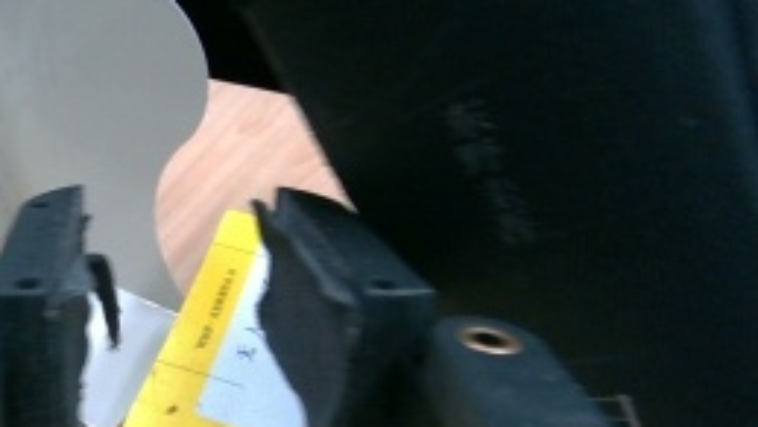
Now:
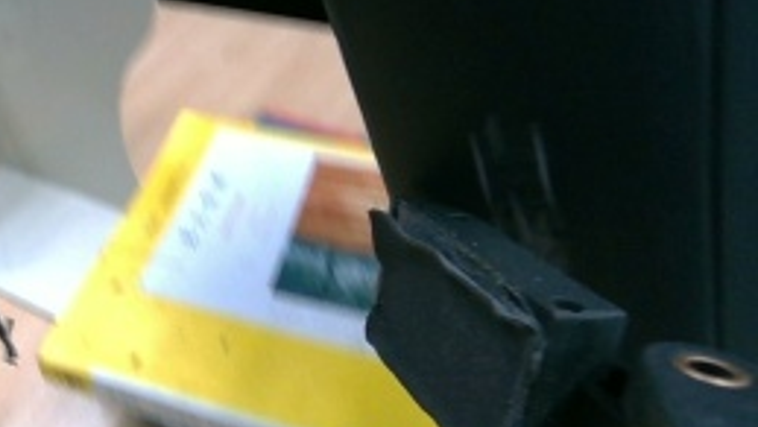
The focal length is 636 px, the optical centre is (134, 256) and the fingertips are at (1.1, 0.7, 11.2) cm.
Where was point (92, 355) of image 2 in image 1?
out of view
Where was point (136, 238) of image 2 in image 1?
[187, 352]
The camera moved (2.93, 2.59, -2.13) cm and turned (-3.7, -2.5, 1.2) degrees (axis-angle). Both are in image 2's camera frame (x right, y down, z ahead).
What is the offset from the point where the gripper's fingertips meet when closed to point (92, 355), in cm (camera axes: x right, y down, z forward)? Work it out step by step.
Same point in image 1: out of view, so can't triangulate
Estimated depth ~ 21.7 cm
Right of the camera = (x - centre x) * depth / focal length = (92 - 134) * 21.7 / 636 = -1.4 cm
Down from the camera = (y - centre y) * depth / focal length = (355 - 256) * 21.7 / 636 = 3.4 cm
From the fingertips = (right, down, depth) - fingertips = (-1.4, 3.4, 21.7) - (1.1, 0.7, 11.2) = (-2.5, 2.7, 10.5) cm
Would the fingertips close on that exact spot? no
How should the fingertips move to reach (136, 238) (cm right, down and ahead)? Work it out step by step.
Same point in image 1: (187, 352)
Lens distortion: small
Without the rotation = (187, 352) rotated by (3.7, 2.5, -1.2) degrees = (216, 309)
Disparity in x = 216 - 136 = 80 px
Pixels from centre = 216 - 134 = 82 px
Depth = (focal length * move right - pixels from centre * move ahead) / disparity = (636 * 2.93 - 82 * (-2.13)) / 80 = (1863.48 - (-174.66)) / 80 = 2038.14 / 80 = 25.5 cm
Right of the camera = (x - centre x) * depth / focal length = (136 - 134) * 25.5 / 636 = 0.1 cm
Down from the camera = (y - centre y) * depth / focal length = (238 - 256) * 25.5 / 636 = -0.7 cm
From the fingertips = (right, down, depth) - fingertips = (0.1, -0.7, 25.5) - (1.1, 0.7, 11.2) = (-1.0, -1.4, 14.3) cm
Would the fingertips close on that exact spot? no
